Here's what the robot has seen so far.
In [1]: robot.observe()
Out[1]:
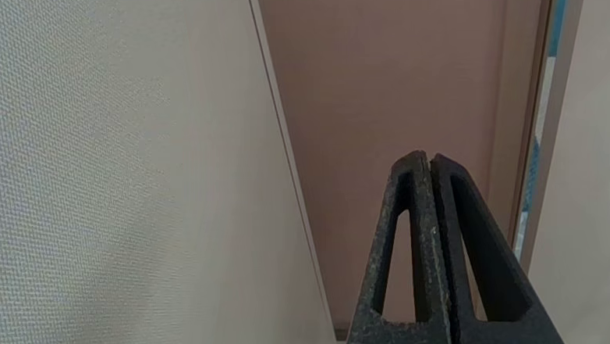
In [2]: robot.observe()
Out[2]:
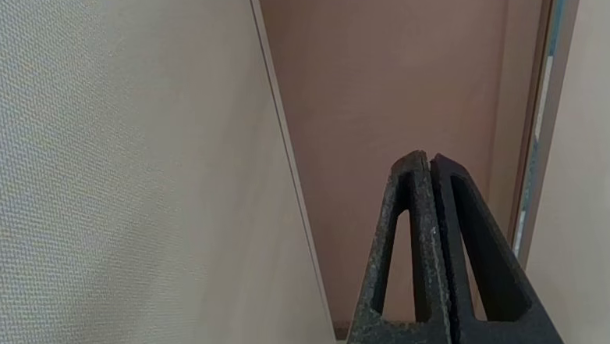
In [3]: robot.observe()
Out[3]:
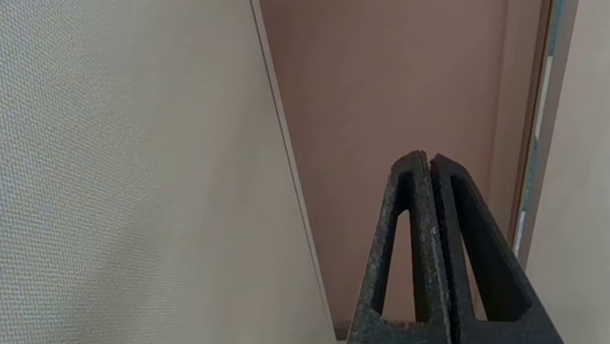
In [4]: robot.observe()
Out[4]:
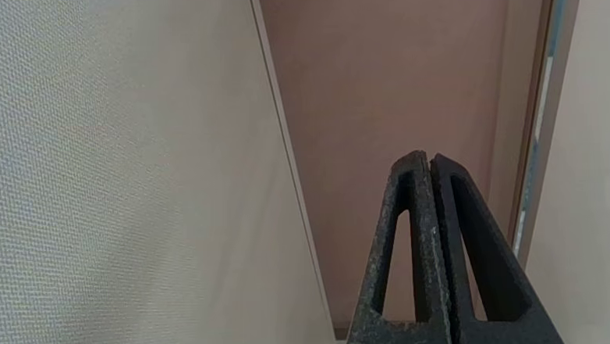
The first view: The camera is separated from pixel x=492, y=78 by 55 centimeters.
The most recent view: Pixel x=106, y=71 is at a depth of 23 centimeters.
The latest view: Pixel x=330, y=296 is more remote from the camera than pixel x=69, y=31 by 65 centimeters.
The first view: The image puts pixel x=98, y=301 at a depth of 22 centimeters.
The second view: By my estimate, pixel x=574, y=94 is 48 centimeters from the camera.
